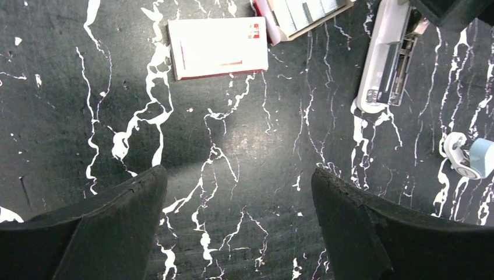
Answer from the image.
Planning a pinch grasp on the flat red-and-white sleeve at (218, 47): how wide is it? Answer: 1.4 in
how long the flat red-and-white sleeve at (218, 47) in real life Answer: 2.7 in
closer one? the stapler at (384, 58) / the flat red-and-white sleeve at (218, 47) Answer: the flat red-and-white sleeve
